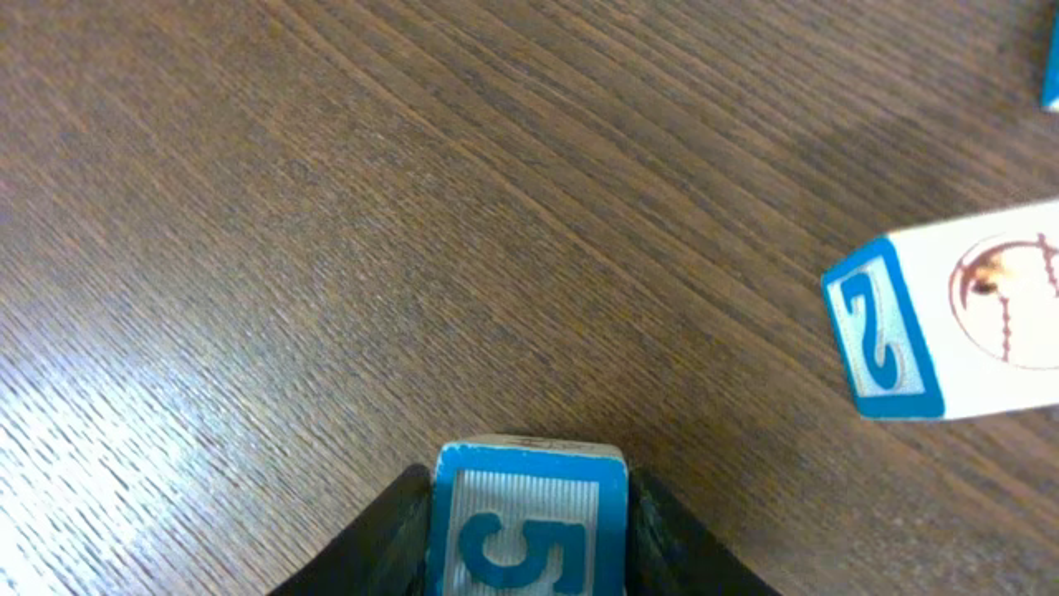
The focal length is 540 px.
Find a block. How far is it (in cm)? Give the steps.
Position in the image: (531, 494)
Opposite edges: (433, 513), (626, 523)
Apparent span = √((626 − 433)² + (523 − 513)²) = 193 px
Physical span ≈ 3.0 cm
Distance from the camera = focal length × physical span ÷ apparent span = 540 × 3.0 ÷ 193 = 8.4 cm
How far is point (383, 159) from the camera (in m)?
0.135
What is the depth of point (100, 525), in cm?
12.5
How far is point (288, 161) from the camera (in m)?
0.139
